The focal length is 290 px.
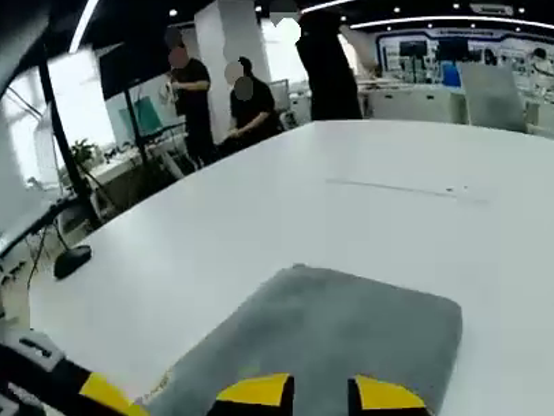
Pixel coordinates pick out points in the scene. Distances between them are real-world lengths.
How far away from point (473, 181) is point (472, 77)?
3.894ft

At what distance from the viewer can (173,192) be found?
0.714 m

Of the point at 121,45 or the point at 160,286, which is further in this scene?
the point at 121,45

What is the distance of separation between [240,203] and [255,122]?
1.857 m

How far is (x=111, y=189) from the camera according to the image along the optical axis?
1.797 metres

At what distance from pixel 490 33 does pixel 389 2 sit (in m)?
2.151

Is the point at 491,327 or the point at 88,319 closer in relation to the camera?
the point at 491,327

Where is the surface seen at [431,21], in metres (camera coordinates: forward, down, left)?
(4.534, -4.106, -3.042)

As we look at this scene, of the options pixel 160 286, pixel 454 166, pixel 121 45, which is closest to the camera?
pixel 160 286

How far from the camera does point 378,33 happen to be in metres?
5.238

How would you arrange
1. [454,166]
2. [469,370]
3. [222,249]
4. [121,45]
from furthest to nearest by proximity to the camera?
[121,45] > [454,166] > [222,249] > [469,370]

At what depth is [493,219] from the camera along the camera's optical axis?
0.299m

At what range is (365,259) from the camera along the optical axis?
294mm

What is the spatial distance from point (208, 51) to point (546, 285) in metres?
4.554

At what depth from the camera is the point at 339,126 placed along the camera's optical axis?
104.4 centimetres

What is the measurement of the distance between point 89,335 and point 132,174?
1.816m

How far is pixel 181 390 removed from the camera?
0.571 feet

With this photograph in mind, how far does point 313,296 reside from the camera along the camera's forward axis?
0.237 metres

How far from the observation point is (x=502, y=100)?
1123mm

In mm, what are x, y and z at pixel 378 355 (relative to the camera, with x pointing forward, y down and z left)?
(169, 100, -67)

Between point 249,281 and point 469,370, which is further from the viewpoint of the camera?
point 249,281

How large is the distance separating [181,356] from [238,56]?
4247 millimetres

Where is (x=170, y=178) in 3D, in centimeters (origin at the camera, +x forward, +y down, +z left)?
(211.4, -23.7, 82.3)
